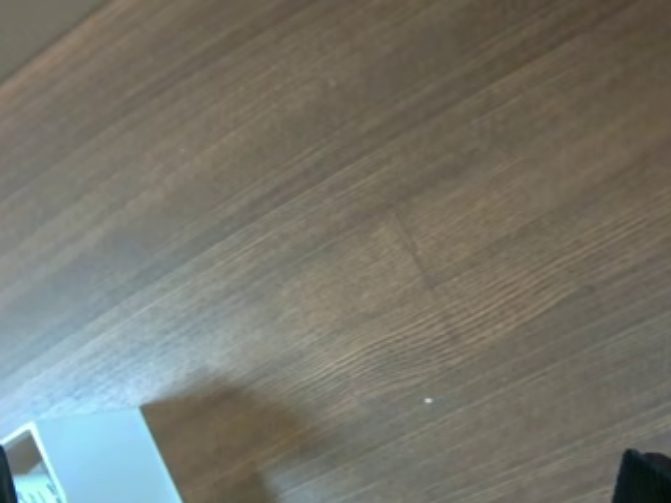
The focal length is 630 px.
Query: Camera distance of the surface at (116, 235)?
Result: Roughly 47.3 centimeters from the viewpoint.
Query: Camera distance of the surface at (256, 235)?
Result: Roughly 43.9 centimeters from the viewpoint.
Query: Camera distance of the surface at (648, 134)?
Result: Roughly 37.5 centimeters from the viewpoint.
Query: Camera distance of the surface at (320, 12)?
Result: Roughly 45.2 centimeters from the viewpoint.
